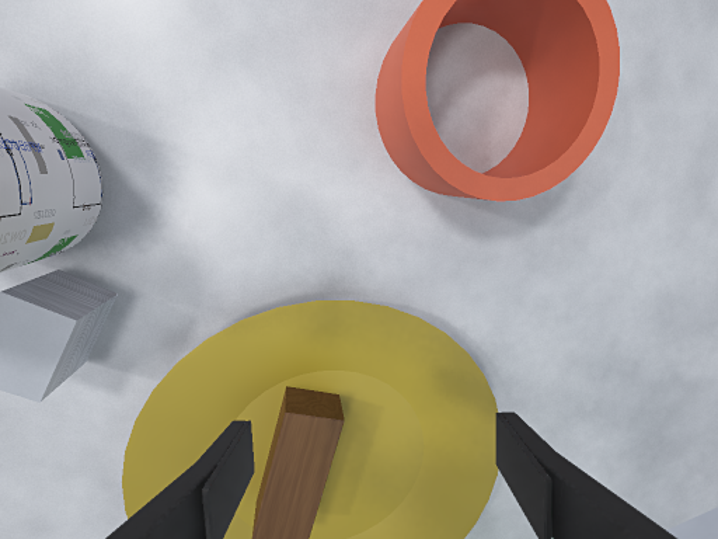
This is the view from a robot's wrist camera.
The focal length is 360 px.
Question: Camera-to-plate at <390, 433> range (centimetres)? Round it.
Answer: About 23 centimetres

Question: Camera-to-surface at <9, 167> range (centimetres)? Round it.
Answer: About 11 centimetres

Question: Camera-to-block at <297, 463> range (centimetres)? Round it.
Answer: About 19 centimetres

Question: Camera-to-surface at <48, 125> range (centimetres)? Round it.
Answer: About 14 centimetres

